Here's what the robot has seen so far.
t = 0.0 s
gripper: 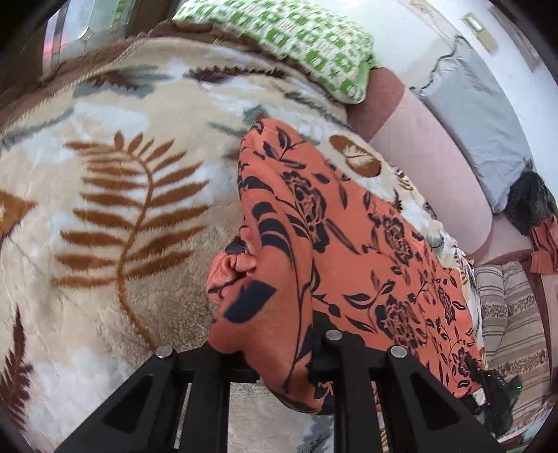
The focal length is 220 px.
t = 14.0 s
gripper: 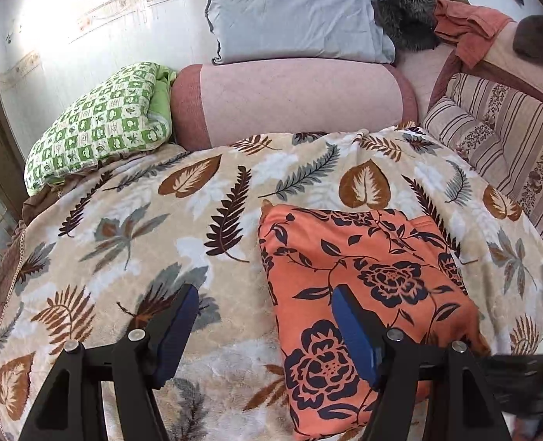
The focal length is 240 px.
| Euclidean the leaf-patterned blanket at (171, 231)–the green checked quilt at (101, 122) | 38 cm |
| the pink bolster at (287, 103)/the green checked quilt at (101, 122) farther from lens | The pink bolster |
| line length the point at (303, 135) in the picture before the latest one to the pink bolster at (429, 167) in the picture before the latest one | 43 cm |
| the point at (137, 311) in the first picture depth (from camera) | 9 cm |
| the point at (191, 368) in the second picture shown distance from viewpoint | 21 cm |
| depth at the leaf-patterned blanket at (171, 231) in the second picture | 37 cm |
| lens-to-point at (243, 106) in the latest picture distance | 58 cm |
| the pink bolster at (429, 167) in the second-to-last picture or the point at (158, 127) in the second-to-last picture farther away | The pink bolster at (429, 167) in the second-to-last picture |
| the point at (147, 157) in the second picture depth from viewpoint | 52 cm |
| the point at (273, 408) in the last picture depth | 18 cm |
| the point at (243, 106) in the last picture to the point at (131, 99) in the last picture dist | 30 cm |
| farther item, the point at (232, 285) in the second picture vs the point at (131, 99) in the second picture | The point at (131, 99) in the second picture |
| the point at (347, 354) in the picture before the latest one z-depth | 7 cm |
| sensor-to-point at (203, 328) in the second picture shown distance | 25 cm |
